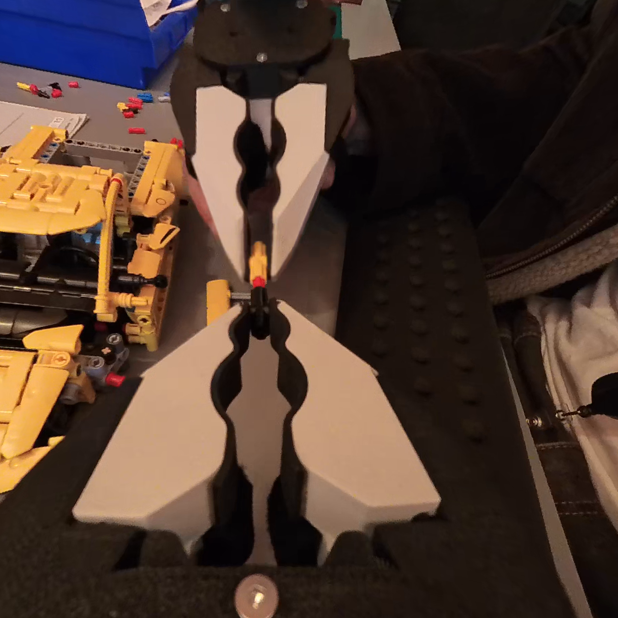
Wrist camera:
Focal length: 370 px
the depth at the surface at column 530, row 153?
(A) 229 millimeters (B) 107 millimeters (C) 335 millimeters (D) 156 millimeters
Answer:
C
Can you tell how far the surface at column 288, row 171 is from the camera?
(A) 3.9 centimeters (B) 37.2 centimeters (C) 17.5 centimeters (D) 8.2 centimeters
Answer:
C
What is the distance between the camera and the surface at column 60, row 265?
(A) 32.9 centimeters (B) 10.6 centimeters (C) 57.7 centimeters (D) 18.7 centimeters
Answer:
D
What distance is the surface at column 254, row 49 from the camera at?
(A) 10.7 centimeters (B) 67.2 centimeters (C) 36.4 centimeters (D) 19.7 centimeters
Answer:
D
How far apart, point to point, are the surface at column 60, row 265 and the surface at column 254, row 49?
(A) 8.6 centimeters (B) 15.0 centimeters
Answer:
B
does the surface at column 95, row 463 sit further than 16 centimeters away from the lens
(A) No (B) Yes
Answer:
A
